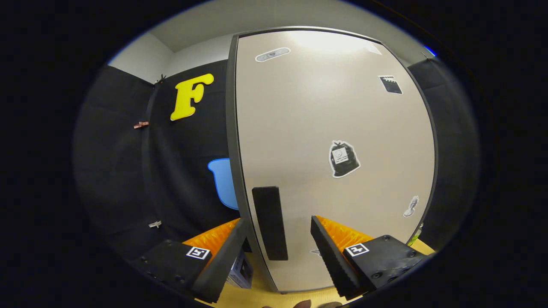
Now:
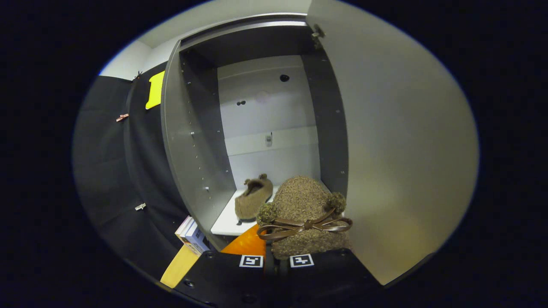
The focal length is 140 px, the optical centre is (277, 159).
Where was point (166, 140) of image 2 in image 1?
[246, 178]
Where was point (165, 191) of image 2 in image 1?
[188, 212]
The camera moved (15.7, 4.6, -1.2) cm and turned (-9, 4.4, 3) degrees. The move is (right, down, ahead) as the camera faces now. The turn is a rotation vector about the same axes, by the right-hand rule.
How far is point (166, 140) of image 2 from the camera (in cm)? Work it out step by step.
Same point in image 1: (246, 178)
Lens distortion: too large to triangulate
Estimated depth ~ 20.8 cm
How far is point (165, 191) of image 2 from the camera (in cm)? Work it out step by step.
Same point in image 1: (188, 212)
Lens distortion: too large to triangulate
Estimated depth ~ 62.6 cm
